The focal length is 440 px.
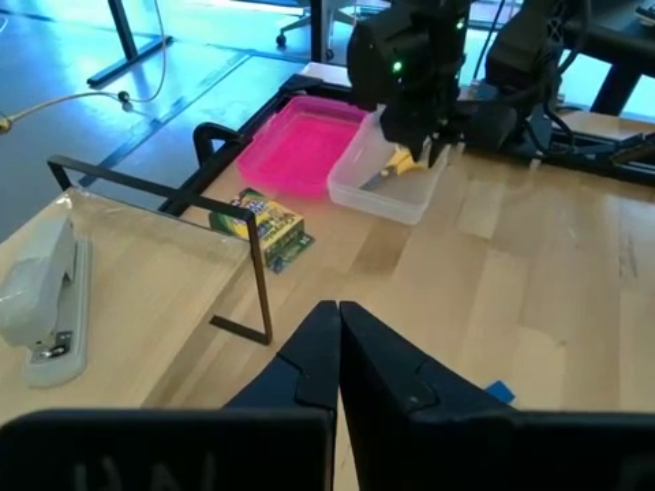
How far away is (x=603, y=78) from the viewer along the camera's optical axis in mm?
1390

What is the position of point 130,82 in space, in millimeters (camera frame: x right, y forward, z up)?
(-1232, 2674, 1019)

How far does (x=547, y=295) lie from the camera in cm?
50.3

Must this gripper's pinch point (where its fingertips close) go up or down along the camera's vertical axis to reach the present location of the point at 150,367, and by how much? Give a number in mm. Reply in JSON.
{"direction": "down", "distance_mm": 56}

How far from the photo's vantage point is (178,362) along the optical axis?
27.9cm

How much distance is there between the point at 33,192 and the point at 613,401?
2.249 m

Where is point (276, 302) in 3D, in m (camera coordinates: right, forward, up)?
(-0.057, 0.486, -0.063)

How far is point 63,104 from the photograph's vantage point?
248.3 centimetres

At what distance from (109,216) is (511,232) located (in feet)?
1.522

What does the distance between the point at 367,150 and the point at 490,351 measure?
1.059ft

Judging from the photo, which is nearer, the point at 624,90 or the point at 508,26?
the point at 508,26

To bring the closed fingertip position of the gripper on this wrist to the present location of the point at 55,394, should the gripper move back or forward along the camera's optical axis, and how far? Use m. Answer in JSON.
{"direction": "forward", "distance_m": 0.143}

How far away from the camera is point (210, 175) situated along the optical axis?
2.051ft

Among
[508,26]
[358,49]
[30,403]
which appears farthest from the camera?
[508,26]

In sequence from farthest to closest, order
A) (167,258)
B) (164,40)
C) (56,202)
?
(164,40)
(56,202)
(167,258)

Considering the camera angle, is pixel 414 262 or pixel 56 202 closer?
pixel 56 202

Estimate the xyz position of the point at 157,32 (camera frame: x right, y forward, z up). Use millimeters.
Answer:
(-1254, 3173, 1576)

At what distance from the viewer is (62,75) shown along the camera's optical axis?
2.720 m

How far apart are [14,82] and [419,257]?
316.6 cm

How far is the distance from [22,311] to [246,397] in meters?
0.230

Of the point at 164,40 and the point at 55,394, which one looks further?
the point at 164,40

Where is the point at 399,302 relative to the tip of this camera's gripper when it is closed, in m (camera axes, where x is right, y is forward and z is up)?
(0.075, 0.381, -0.042)

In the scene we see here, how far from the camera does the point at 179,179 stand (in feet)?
6.620

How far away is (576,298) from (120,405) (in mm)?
468

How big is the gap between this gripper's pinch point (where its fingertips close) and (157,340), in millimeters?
211

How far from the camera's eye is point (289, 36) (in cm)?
314.9

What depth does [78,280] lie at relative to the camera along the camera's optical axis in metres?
0.303
